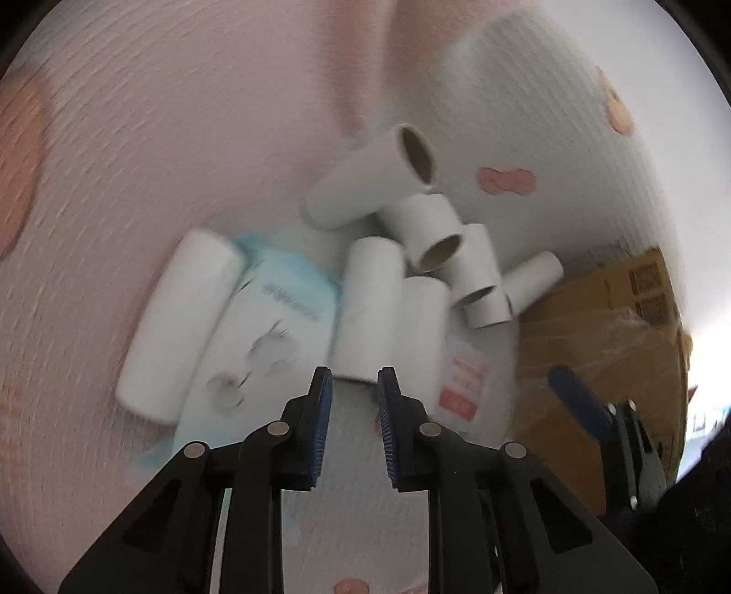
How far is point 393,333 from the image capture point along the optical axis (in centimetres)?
19.2

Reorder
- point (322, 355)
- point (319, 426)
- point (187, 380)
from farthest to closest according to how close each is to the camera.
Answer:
point (322, 355) → point (187, 380) → point (319, 426)

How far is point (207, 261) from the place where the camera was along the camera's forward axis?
0.14 m

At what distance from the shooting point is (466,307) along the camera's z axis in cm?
26.5

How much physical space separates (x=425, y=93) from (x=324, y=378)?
0.24m

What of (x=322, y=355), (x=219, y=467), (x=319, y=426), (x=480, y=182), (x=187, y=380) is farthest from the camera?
(x=480, y=182)

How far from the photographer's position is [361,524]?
0.583 feet

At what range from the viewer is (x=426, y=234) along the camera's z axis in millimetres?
222

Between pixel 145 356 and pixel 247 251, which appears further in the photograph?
pixel 247 251

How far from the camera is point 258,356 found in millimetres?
142

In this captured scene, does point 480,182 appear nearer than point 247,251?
No

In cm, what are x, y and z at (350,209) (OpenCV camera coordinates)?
(-0.8, -6.9, 19.5)

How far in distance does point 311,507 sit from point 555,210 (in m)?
0.36

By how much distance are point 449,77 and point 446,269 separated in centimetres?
17.5

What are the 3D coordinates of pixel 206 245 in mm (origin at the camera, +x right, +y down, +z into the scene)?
(-87, -33, 137)

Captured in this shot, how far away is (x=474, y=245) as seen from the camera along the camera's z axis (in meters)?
0.25

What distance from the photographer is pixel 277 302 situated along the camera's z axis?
0.15 meters

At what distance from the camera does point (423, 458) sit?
0.225 ft

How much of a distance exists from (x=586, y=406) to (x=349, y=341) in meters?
0.16

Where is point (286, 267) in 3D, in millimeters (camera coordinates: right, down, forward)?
(-46, -23, 164)

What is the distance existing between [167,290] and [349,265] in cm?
12.8

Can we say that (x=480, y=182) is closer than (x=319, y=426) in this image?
No

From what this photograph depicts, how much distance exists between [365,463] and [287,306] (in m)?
0.14
